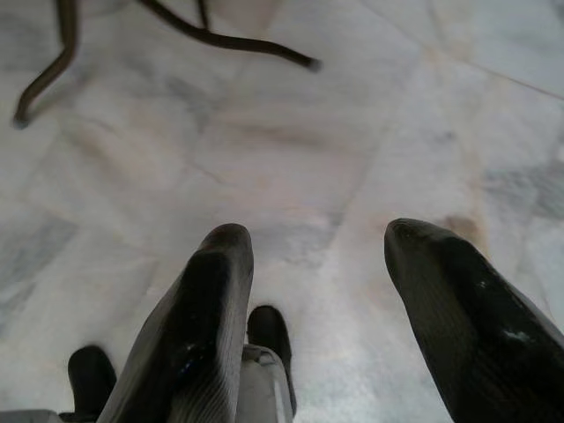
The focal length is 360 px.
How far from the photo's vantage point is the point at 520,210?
2.240 feet

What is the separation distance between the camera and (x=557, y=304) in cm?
64.2

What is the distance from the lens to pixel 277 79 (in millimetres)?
799

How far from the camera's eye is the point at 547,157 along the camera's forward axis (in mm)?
723

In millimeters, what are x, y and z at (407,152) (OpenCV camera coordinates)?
(253, -114, 718)

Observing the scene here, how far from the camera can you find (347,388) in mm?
610

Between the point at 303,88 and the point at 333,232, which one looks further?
the point at 303,88

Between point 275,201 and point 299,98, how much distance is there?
255mm

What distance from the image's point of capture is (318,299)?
647 millimetres

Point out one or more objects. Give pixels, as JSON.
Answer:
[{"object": "floor", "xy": [291, 150]}]

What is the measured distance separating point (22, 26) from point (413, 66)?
93.1cm

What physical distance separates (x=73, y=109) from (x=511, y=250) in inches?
37.78

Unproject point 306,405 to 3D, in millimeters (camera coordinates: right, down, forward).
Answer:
(40, 336, 605)

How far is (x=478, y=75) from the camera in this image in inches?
31.35

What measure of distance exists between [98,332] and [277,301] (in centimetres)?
32.9

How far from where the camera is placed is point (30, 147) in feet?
2.500

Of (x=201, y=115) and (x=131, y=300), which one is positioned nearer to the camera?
(x=131, y=300)
